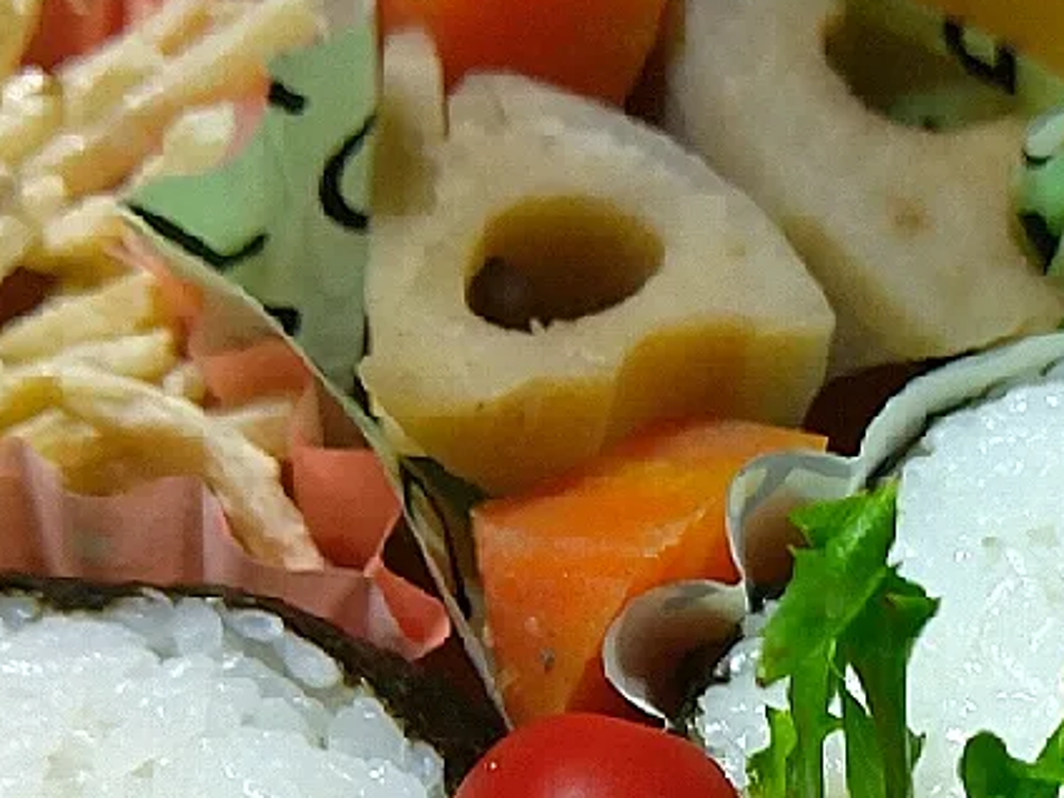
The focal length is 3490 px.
The sliced carrot near column 606, row 550 lies at roughly 0.28 meters from the camera.
